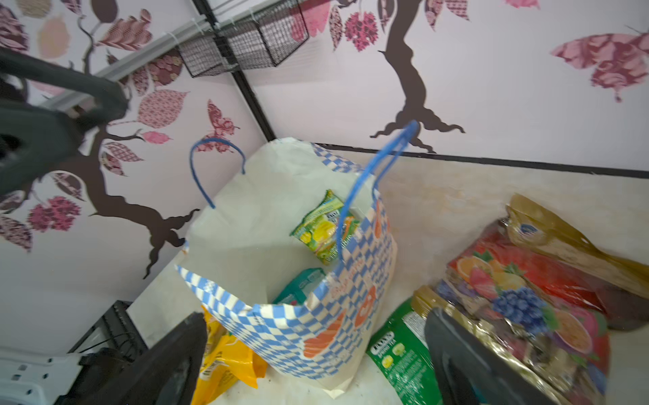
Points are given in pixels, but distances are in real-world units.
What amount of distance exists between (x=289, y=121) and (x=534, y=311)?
32.12 inches

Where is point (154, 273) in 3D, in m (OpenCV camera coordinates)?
(-0.520, 0.237, 0.730)

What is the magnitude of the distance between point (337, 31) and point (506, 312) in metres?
0.623

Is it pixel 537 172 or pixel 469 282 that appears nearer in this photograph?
pixel 469 282

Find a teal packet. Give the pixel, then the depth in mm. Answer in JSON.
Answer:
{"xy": [302, 284], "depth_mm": 480}

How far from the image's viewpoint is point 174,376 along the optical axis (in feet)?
0.238

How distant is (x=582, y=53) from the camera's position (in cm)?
38.6

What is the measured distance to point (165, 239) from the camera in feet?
2.419

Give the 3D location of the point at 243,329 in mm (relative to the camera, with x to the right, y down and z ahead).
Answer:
(-74, 129, 232)

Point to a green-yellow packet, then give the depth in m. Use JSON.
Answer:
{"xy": [325, 228], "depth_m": 0.472}

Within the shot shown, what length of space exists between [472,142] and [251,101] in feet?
2.441

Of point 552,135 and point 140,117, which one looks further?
point 140,117

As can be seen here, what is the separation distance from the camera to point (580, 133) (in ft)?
1.496

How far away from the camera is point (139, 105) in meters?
0.624

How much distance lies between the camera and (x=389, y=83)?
23.25 inches

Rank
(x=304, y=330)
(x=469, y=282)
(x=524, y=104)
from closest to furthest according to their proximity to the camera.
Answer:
(x=304, y=330), (x=469, y=282), (x=524, y=104)

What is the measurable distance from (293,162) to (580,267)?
17.19 inches

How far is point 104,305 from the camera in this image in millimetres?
642

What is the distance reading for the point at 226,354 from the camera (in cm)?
36.2
